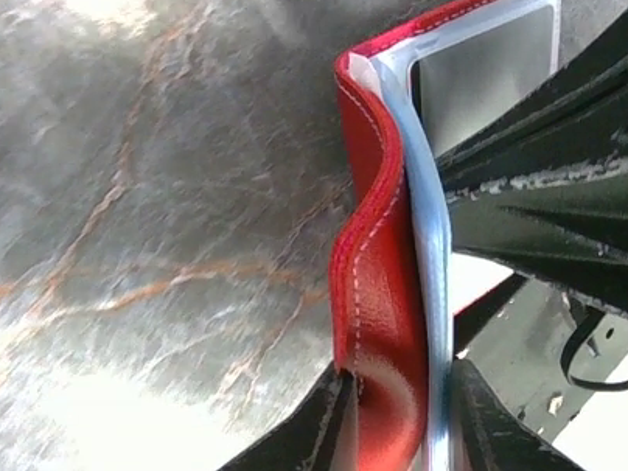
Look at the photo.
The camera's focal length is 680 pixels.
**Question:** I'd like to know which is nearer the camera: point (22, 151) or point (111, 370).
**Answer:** point (22, 151)

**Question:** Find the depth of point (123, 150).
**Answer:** approximately 152 mm

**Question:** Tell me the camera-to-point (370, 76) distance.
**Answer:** approximately 152 mm

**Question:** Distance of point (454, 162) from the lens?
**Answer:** approximately 162 mm

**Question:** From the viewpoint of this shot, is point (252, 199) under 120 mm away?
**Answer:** no

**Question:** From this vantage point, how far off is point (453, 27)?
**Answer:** approximately 174 mm

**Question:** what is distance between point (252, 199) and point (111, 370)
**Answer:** approximately 54 mm

